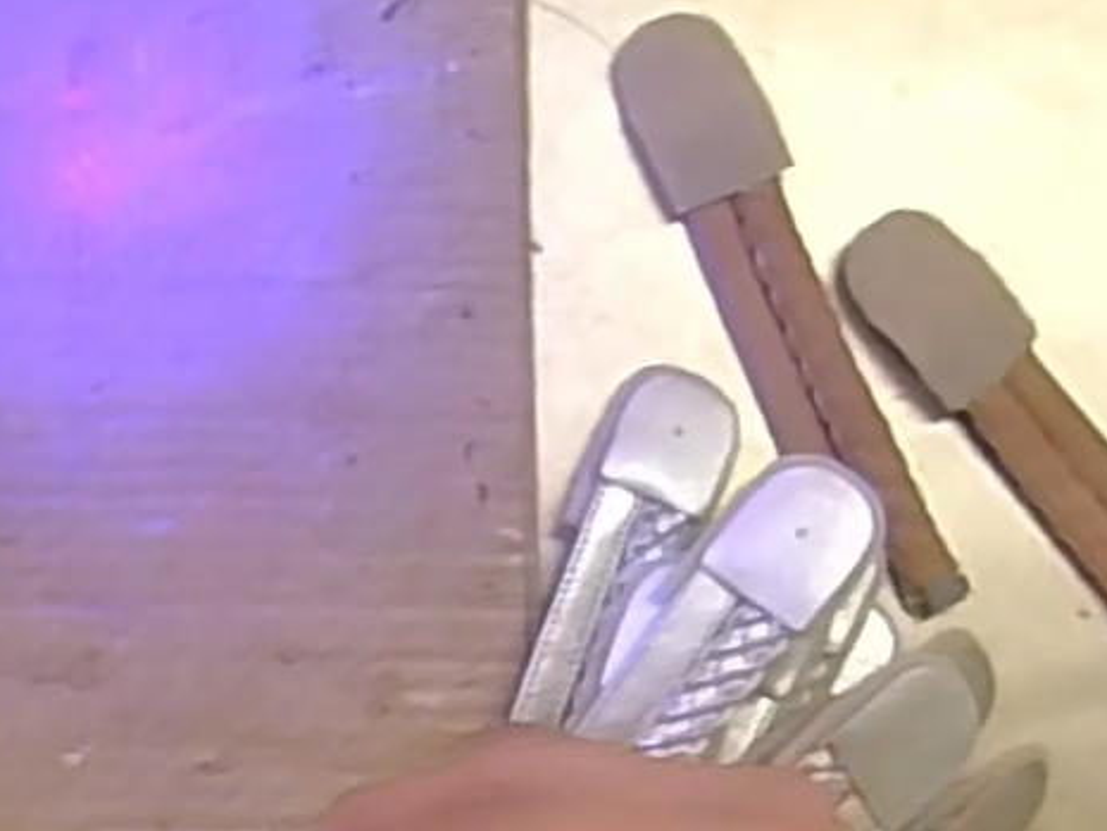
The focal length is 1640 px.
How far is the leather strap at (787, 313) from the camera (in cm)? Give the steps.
Edges: (649, 22), (937, 615)
Physical span ≈ 15.9 cm
Span in the image = sqrt((937 - 649)^2 + (615 - 22)^2) = 659 px
Distance from the camera = focal length * physical span / span in the image = 1640 * 15.9 / 659 = 39.6 cm
